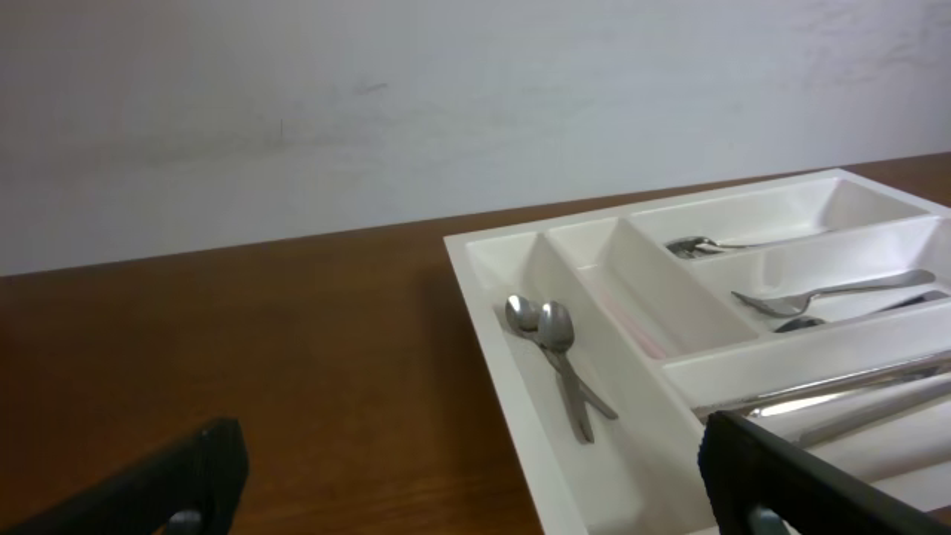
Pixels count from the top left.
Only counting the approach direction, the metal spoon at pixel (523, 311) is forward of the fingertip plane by 0.27 metres.
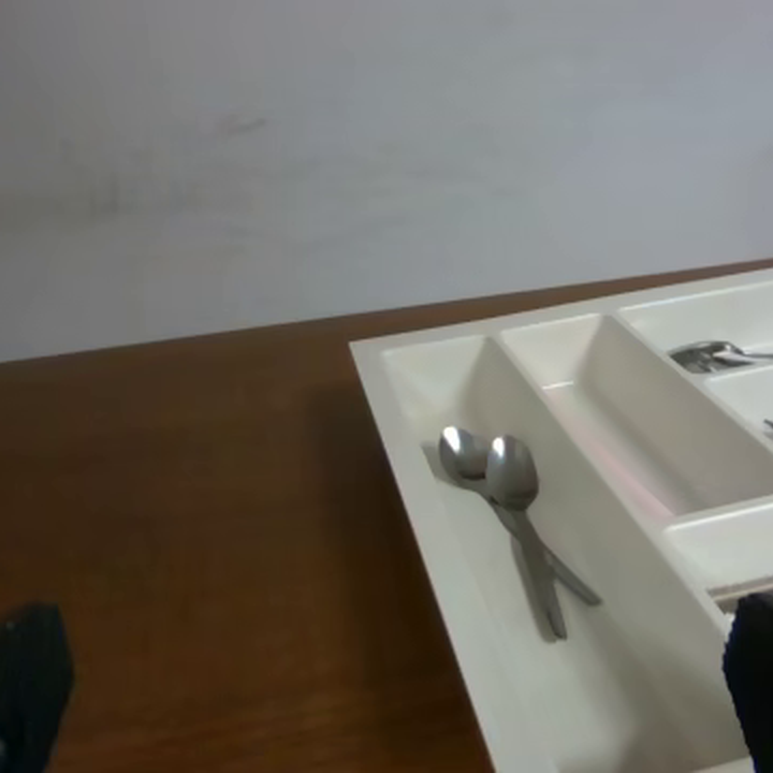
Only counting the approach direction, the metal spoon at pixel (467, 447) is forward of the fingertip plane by 0.27 metres.
